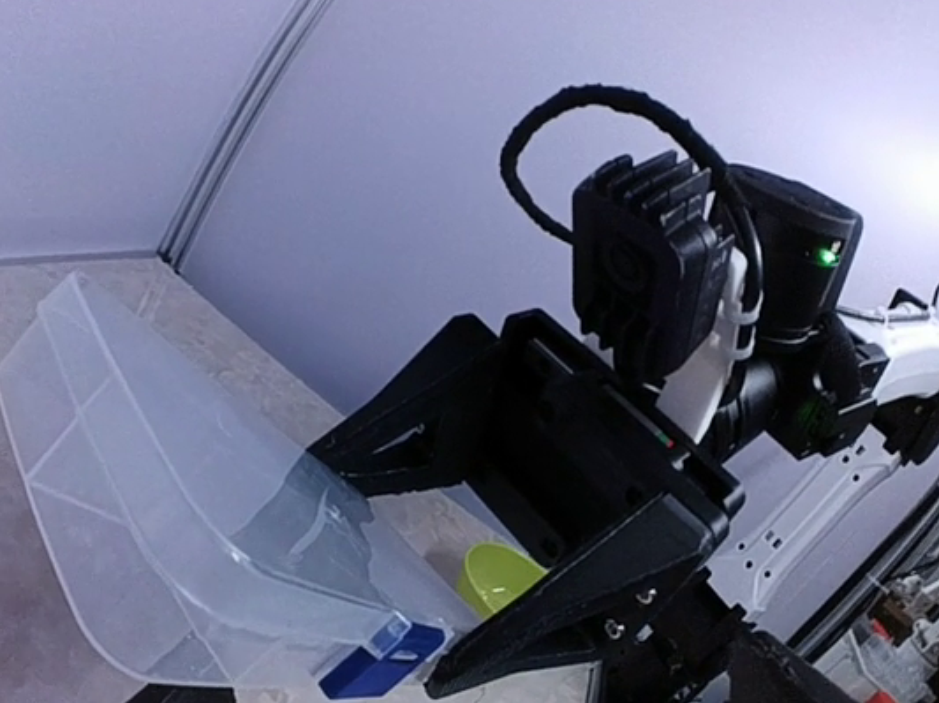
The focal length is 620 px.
Which lateral direction decreases the gripper's distance from the container @ [219, 561]?
Answer: left
in the photo, which way should the gripper shift sideways to get in line with the blue latch?
Answer: left
How does the blue latch compare with the container @ [219, 561] in distance from the camera? Answer closer or farther.
Answer: farther
